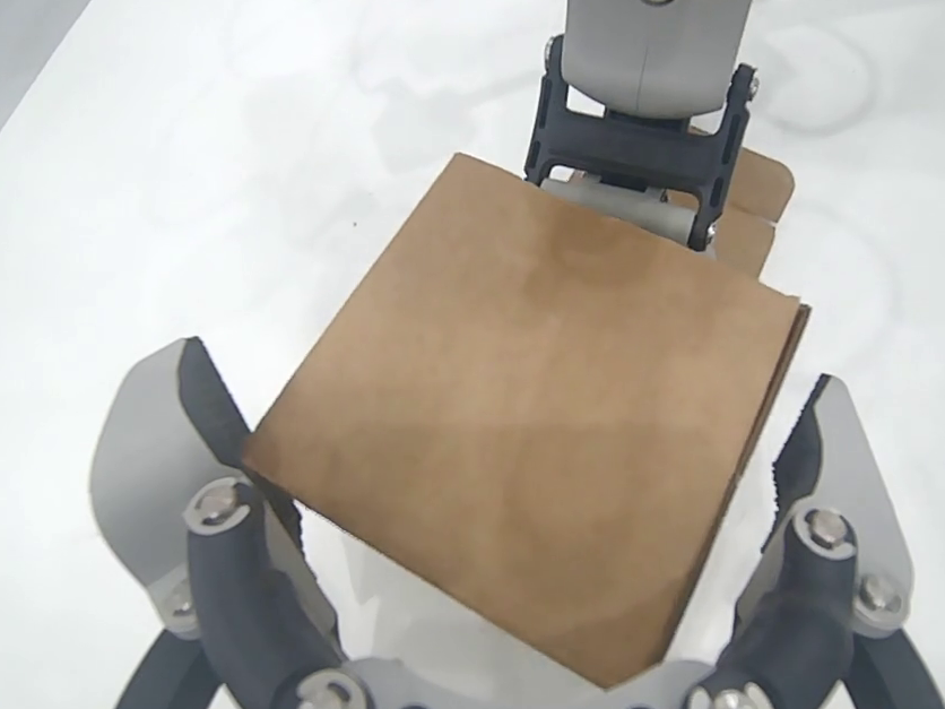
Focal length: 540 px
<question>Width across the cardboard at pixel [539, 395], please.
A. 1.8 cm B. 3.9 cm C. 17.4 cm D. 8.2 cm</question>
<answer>D</answer>
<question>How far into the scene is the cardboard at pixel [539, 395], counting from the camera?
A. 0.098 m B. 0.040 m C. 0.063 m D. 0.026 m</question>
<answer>A</answer>
